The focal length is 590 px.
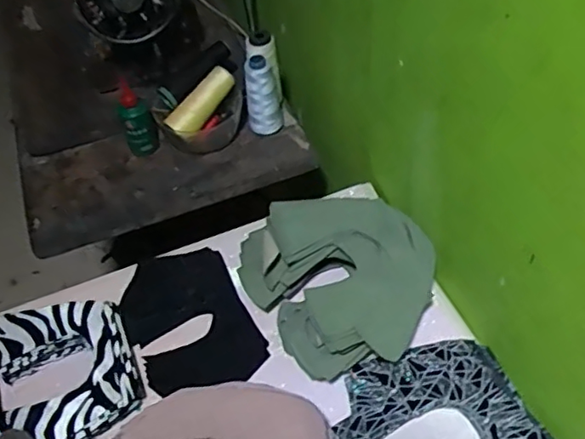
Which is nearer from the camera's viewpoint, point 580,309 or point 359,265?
point 580,309

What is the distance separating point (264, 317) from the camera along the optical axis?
2.106ft

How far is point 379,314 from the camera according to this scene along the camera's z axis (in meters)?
0.567

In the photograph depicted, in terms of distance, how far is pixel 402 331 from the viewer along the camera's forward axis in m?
0.570

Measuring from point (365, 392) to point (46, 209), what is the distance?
0.475 meters

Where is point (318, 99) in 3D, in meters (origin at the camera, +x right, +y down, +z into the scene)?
(0.040, -0.184, 0.901)

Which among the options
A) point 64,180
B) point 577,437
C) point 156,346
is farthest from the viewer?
point 64,180

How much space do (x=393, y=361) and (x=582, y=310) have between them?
0.197m

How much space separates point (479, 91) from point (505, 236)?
0.404ft

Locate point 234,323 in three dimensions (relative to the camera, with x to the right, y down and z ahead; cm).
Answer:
(-6.4, 11.4, 64.6)

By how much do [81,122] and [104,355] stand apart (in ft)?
1.281

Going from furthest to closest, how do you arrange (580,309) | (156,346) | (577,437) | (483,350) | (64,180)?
(64,180) > (156,346) > (483,350) > (577,437) > (580,309)

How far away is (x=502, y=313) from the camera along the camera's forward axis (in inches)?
21.18

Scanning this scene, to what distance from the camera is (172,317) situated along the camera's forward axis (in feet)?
2.135

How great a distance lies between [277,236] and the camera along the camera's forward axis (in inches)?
24.33

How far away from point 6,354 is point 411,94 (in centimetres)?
47.6

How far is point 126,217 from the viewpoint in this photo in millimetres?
764

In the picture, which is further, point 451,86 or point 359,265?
point 359,265

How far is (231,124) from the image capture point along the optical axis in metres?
0.800

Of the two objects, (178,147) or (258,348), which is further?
(178,147)

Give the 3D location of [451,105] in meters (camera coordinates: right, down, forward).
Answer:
(0.137, -0.098, 0.508)

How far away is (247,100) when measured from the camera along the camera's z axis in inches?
31.38

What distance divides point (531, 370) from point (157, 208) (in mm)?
480
